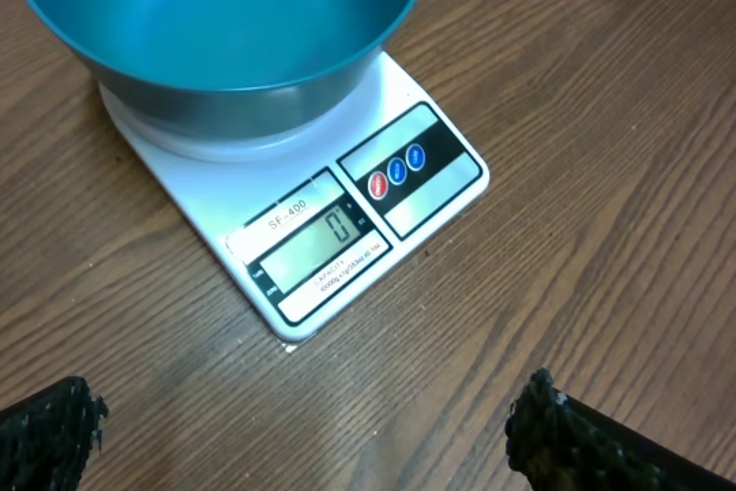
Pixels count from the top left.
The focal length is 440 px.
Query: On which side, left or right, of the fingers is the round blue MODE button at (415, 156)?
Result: right
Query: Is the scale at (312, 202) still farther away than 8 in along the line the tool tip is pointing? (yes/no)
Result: no
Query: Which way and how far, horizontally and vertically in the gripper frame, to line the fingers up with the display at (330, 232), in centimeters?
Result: right 0.9 cm; down 2.1 cm
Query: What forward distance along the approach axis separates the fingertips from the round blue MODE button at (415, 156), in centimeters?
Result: approx. 17.2 cm
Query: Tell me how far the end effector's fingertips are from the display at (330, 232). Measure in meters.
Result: approx. 0.139 m
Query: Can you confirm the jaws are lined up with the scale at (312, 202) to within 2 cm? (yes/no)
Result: yes
